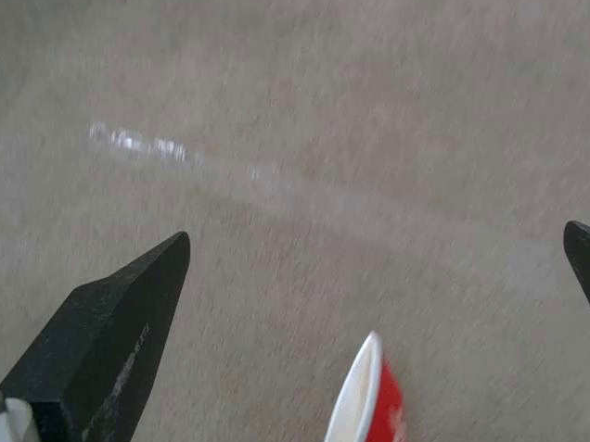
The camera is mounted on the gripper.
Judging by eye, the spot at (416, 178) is 42 centimetres from the camera.
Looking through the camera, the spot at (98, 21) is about 61 centimetres away.
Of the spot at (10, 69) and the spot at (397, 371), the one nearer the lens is the spot at (397, 371).
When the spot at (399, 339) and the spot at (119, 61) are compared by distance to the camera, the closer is the spot at (399, 339).
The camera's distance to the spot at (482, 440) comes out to 29 centimetres.
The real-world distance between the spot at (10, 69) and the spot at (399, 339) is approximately 52 centimetres.
